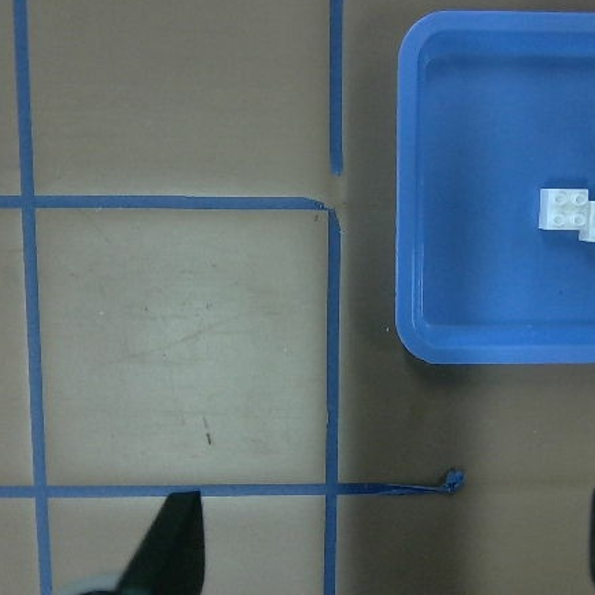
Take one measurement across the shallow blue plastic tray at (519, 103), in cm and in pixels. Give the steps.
True size ≈ 26.4 cm
Opposite edges: (590, 14), (590, 361)
Size in the image = 361 - 14 = 347 px
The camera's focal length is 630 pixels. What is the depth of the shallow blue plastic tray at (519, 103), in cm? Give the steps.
Distance = focal length · true size / size in the image = 630 · 26.4 / 347 = 47.9 cm
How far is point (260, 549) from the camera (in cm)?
53.9
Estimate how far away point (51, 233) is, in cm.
50.0
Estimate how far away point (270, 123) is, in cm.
49.8
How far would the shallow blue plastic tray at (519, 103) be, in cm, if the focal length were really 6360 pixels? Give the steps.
Distance = focal length · true size / size in the image = 6360 · 26.4 / 347 = 483.9 cm
